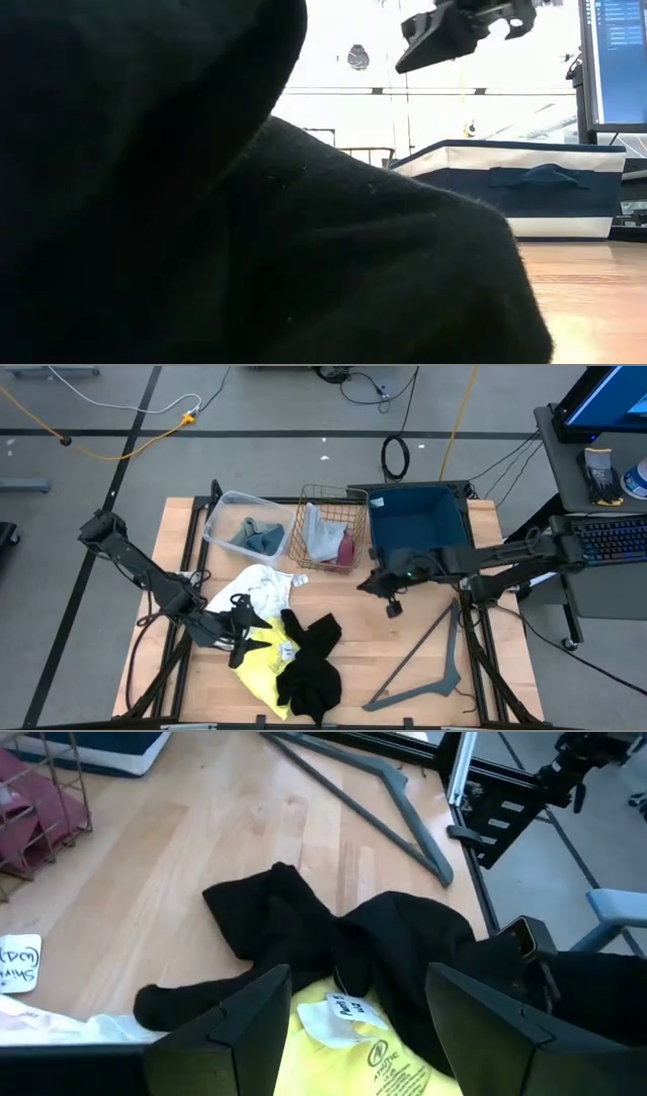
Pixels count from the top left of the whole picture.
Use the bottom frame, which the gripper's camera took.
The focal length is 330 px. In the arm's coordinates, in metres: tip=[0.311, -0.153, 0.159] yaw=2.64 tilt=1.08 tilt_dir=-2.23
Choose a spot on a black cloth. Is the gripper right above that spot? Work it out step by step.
Black cloth: at (344, 938)
Spot straight below the gripper: (297, 1059)
Offset right in the picture ≈ 0.030 m
Offset up in the picture ≈ 0.087 m
Picture right, in the arm's axes = (cos(yaw), sin(yaw)) = (cos(2.64), sin(2.64)) = (-0.877, 0.481)
Picture up, in the arm's axes = (-sin(yaw), cos(yaw)) = (-0.481, -0.877)
Move = offset right * picture right + offset up * picture up = 0.030 * (-0.877, 0.481) + 0.087 * (-0.481, -0.877) = (-0.068, -0.062) m
Target = tip + move = (0.311, -0.153) + (-0.068, -0.062) = (0.243, -0.215) m
Length of the move = sqrt((-0.068)^2 + (-0.062)^2) = 0.092 m
Lined up (within 0.02 m)? 0.092 >= 0.02, so no
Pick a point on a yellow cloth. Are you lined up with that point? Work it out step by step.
Yellow cloth: at (356, 1058)
Spot straight below the gripper: (297, 1059)
Offset right in the picture ≈ 0.038 m
Offset up in the picture ≈ 0.006 m
Picture right, in the arm's axes = (cos(yaw), sin(yaw)) = (cos(2.64), sin(2.64)) = (-0.877, 0.481)
Picture up, in the arm's axes = (-sin(yaw), cos(yaw)) = (-0.481, -0.877)
Move = offset right * picture right + offset up * picture up = 0.038 * (-0.877, 0.481) + 0.006 * (-0.481, -0.877) = (-0.036, 0.013) m
Target = tip + move = (0.311, -0.153) + (-0.036, 0.013) = (0.275, -0.140) m
Length of the move = sqrt((-0.036)^2 + 0.013^2) = 0.038 m
Lined up (within 0.02 m)? 0.038 >= 0.02, so no
